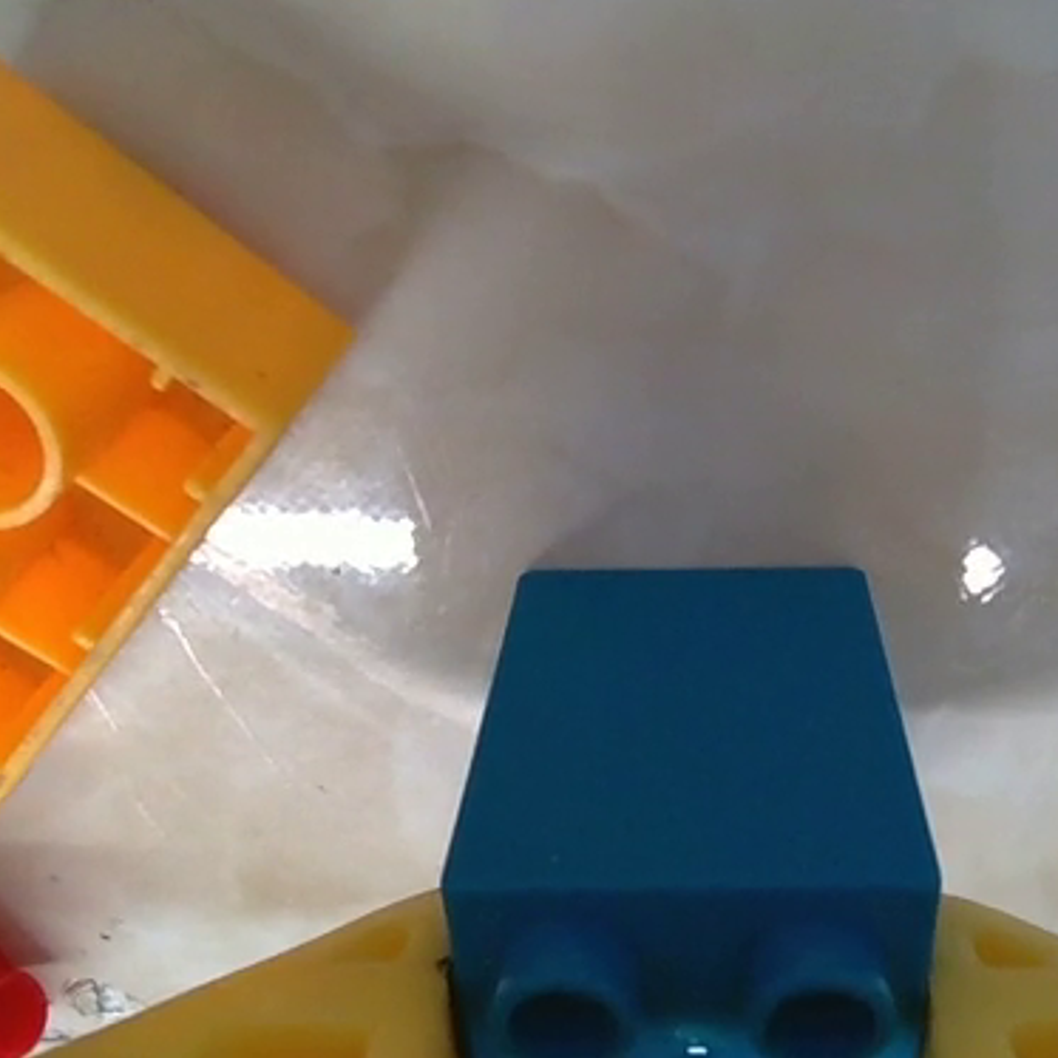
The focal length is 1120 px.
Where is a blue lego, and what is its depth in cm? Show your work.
Pixel: (690, 880)
Edge pixels: (443, 886), (937, 886)
Size in the image = 937 - 443 = 494 px
Real size ≈ 3.1 cm
Depth = focal length · real size / size in the image = 1120 · 3.1 / 494 = 7.0 cm
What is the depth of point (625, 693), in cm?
8.8
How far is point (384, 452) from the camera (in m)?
0.097
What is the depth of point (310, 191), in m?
0.086
